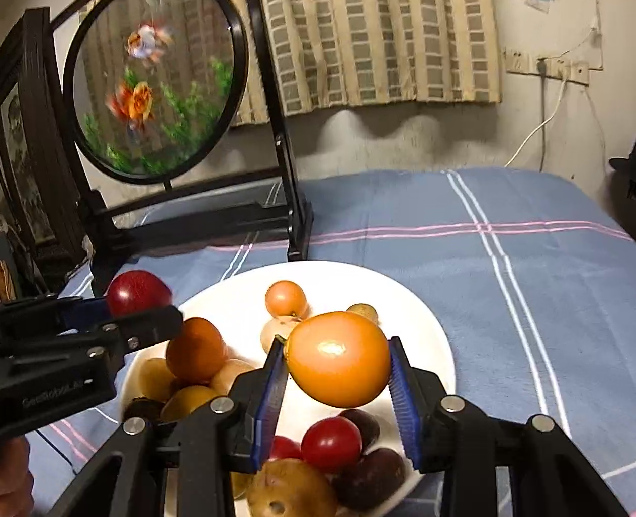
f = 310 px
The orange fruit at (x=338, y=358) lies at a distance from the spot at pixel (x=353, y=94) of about 0.854 metres.
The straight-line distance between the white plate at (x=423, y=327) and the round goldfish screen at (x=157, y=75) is 0.400 metres.
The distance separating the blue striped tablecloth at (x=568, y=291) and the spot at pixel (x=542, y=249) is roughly 0.068 metres.
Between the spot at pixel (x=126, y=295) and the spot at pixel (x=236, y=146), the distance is 0.974 metres.
